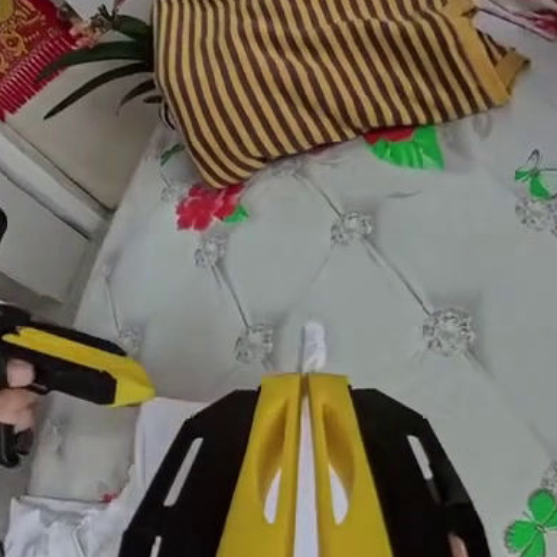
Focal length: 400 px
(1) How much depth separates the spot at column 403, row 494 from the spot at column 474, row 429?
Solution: 0.13 metres
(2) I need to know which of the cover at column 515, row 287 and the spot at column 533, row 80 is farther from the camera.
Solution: the spot at column 533, row 80
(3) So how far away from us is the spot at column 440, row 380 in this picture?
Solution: 0.22 metres
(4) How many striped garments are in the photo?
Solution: One
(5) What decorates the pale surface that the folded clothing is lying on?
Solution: It has a printed diamond tufted look with crystal-like buttons, along with red flowers and green butterfly or leaf shapes.
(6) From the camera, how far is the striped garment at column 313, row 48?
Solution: 0.34 metres
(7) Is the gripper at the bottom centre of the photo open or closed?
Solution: Nearly closed
